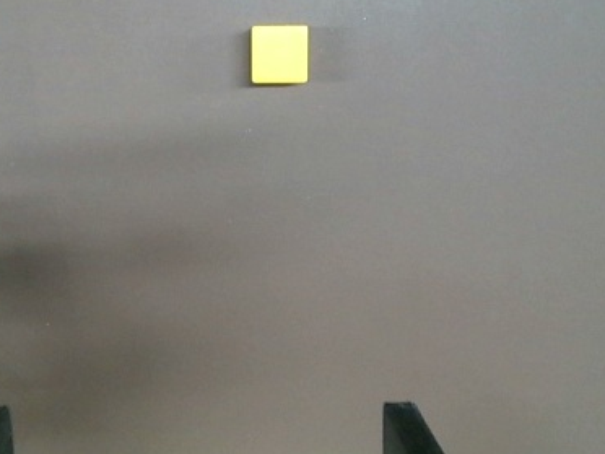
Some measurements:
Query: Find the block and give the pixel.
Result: [278, 56]
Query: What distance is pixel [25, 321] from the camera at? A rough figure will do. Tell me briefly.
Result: I'd say 26 in.
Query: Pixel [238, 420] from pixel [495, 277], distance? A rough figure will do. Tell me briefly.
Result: Around 12 in, point to point.
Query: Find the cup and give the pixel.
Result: I can't spot any cup.
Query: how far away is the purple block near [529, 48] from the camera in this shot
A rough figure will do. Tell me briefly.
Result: This photo doesn't show any purple block.
